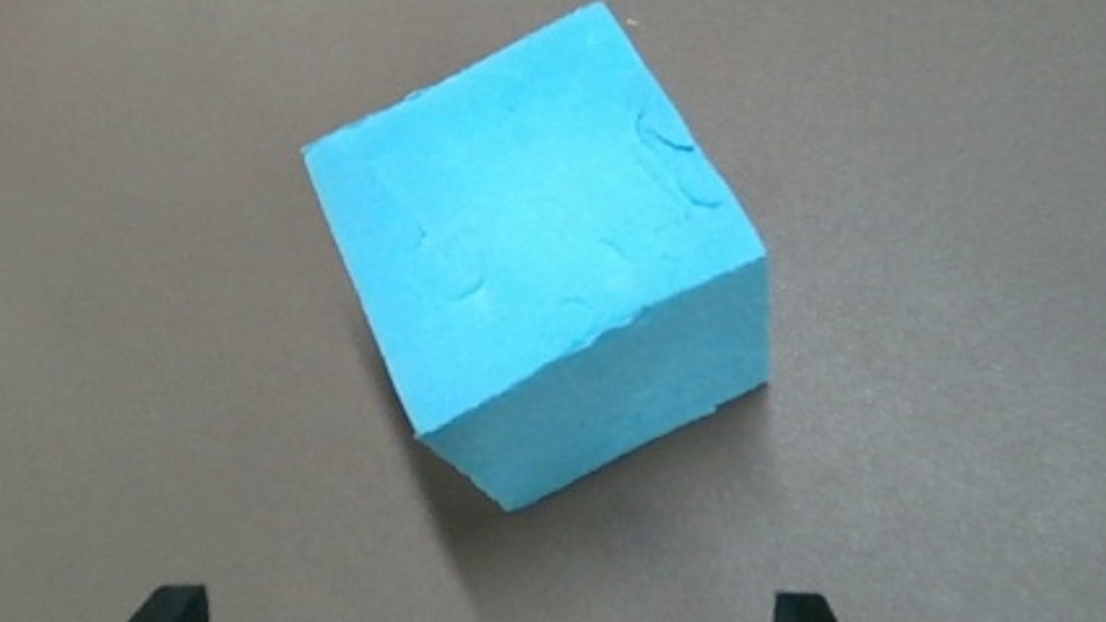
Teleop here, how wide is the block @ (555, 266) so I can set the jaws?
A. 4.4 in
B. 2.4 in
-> B. 2.4 in
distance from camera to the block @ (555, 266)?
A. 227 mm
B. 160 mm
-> B. 160 mm
